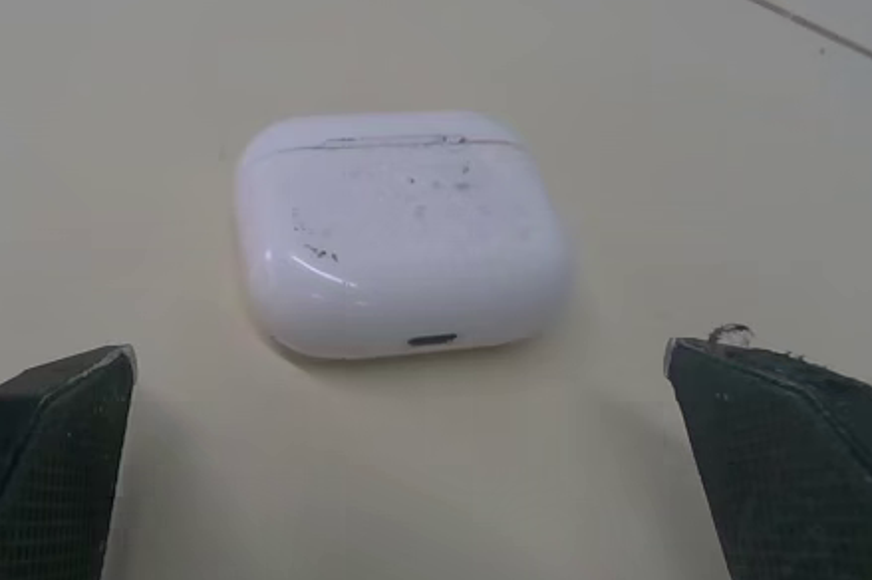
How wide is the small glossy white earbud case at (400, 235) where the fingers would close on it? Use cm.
4.6 cm.
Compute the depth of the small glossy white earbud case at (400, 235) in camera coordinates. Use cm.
10.8 cm.
